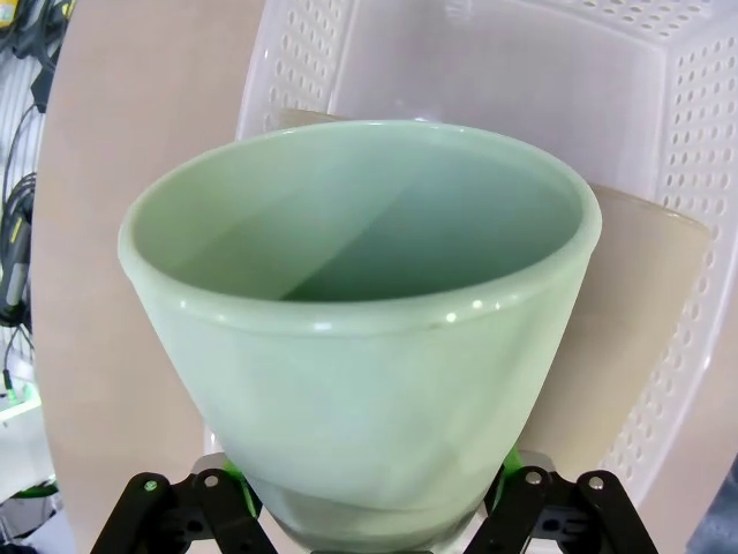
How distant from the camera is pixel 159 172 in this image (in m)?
0.243

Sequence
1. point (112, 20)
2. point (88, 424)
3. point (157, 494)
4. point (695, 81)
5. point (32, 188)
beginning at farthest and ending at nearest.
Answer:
point (32, 188) → point (88, 424) → point (112, 20) → point (695, 81) → point (157, 494)

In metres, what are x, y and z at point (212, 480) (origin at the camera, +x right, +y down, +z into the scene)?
(-0.039, 0.047, 0.093)

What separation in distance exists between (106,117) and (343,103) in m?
0.179

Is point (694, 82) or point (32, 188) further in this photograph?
point (32, 188)

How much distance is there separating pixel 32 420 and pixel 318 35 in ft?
2.050

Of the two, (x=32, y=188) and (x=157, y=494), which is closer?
(x=157, y=494)

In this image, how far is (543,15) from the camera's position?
0.613 feet

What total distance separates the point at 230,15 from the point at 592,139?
231 mm

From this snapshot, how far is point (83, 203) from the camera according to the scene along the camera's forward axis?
0.258m

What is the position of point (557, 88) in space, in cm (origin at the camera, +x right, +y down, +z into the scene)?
(10.2, -11.1, 19.4)

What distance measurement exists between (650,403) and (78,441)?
453 mm

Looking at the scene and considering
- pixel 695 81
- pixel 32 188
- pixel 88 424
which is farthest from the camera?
pixel 32 188

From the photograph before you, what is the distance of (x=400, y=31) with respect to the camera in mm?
203

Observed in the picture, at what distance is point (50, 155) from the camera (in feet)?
0.844

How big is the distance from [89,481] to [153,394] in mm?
167

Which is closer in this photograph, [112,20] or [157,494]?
[157,494]

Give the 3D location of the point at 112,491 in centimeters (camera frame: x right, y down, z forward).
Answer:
(-24.3, 18.9, 31.0)

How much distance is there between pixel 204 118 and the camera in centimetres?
23.1

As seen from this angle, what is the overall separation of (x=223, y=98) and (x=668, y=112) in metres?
0.267

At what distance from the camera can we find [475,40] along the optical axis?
197 mm

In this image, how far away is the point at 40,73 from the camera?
0.386 meters

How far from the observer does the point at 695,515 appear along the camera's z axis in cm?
21.9
